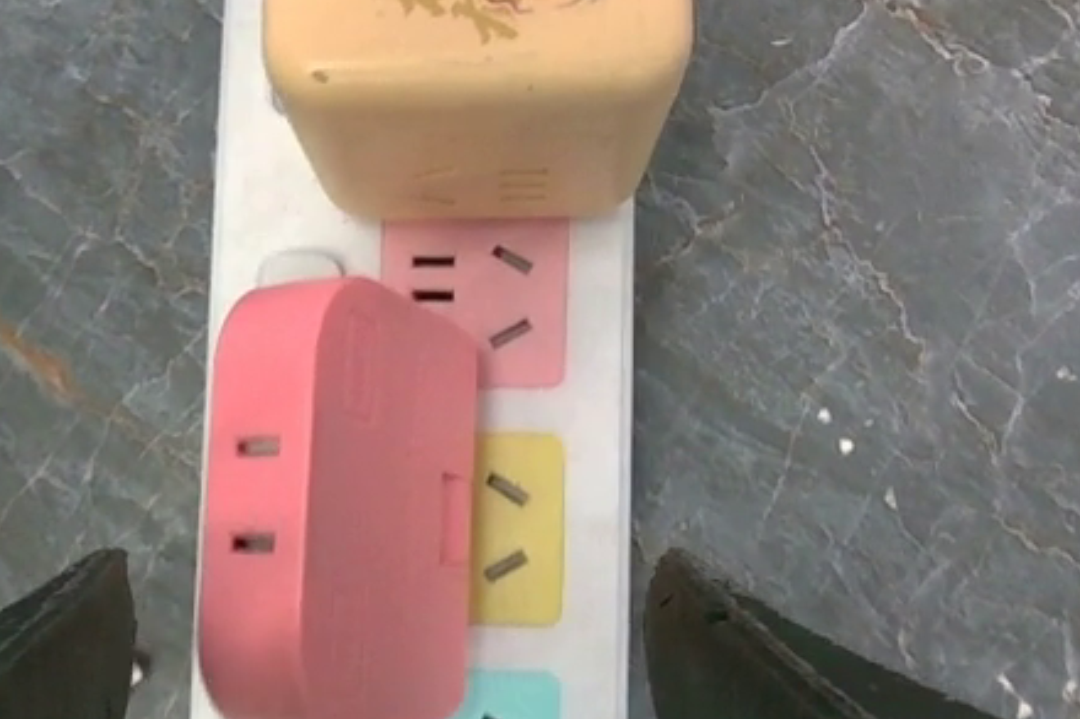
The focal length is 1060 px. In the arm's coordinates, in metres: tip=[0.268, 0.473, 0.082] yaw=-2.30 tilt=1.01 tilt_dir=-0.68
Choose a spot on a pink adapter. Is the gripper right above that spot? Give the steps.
Pink adapter: at (342, 366)
Going straight down, the gripper lands at: (388, 569)
Gap right in the image ≈ -0.006 m
Gap up in the image ≈ 0.027 m
Image right, in the arm's axes = (cos(yaw), sin(yaw)) = (cos(-2.30), sin(-2.30)) = (-0.666, -0.746)
Image up, in the arm's axes = (-sin(yaw), cos(yaw)) = (0.746, -0.666)
Move = gap right × image right + gap up × image up = -0.006 × (-0.666, -0.746) + 0.027 × (0.746, -0.666) = (0.024, -0.014) m
New position = tip + move = (0.268, 0.473) + (0.024, -0.014) = (0.292, 0.459) m
Distance to move = √(0.024² + (-0.014)²) = 0.028 m
Lined up (within 0.02 m)? 0.028 ≥ 0.02, so no
